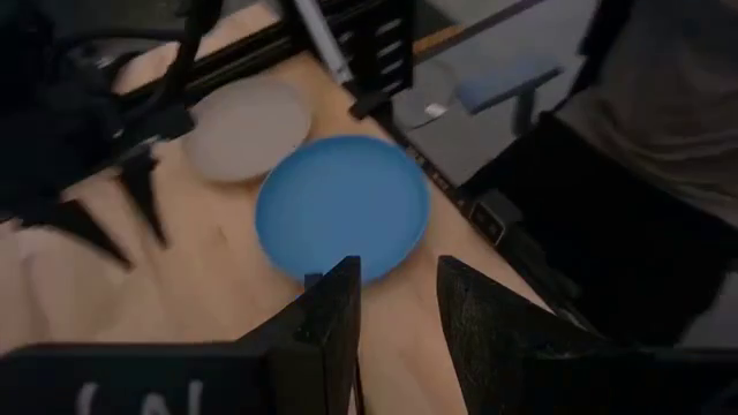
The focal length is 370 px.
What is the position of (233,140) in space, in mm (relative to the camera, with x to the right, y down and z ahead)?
(-197, -101, 530)

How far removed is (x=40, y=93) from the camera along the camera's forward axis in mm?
248

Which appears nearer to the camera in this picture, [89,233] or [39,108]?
[39,108]

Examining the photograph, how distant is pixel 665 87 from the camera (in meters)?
0.532

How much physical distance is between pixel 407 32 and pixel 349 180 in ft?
1.291

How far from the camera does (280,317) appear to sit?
6.9 cm

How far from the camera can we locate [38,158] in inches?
9.97

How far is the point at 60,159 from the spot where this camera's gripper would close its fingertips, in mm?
282

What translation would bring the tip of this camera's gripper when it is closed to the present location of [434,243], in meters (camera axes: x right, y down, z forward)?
(0.060, 0.018, 0.314)

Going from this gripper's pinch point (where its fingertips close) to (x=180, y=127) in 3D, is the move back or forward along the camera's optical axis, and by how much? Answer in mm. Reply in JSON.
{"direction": "forward", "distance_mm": 179}

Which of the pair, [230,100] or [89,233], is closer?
[89,233]

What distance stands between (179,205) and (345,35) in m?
0.393

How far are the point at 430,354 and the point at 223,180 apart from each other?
1.092 feet

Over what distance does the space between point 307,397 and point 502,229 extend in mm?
356

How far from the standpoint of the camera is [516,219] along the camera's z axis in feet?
1.220

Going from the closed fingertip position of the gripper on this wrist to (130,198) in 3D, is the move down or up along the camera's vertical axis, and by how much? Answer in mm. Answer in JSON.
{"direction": "up", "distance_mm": 29}

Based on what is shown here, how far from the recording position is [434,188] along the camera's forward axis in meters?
0.462

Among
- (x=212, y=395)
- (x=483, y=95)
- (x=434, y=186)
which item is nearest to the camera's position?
(x=212, y=395)

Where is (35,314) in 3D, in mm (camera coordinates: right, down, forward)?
(-383, 117, 420)

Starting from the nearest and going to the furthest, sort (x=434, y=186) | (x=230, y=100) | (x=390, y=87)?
1. (x=434, y=186)
2. (x=230, y=100)
3. (x=390, y=87)

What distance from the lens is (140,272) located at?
435 mm

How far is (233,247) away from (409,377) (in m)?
0.247

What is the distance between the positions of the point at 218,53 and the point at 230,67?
37mm

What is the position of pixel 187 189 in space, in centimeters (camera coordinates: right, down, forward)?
(-24.4, -2.8, 49.3)

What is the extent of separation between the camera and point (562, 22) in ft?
6.282

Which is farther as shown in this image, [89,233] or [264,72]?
[264,72]

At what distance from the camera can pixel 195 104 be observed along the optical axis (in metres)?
0.578
